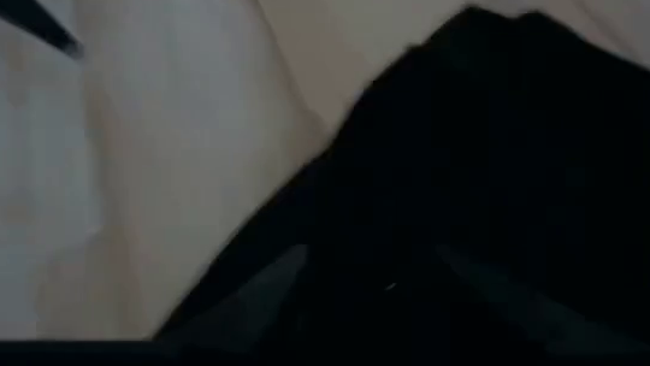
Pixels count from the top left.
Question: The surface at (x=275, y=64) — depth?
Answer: Roughly 10.0 inches from the viewpoint.

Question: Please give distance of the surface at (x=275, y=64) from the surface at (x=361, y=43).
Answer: Looks like 2.2 inches.

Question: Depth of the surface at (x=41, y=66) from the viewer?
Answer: About 12.2 inches from the camera.

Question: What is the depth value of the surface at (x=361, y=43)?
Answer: 9.6 inches or so.

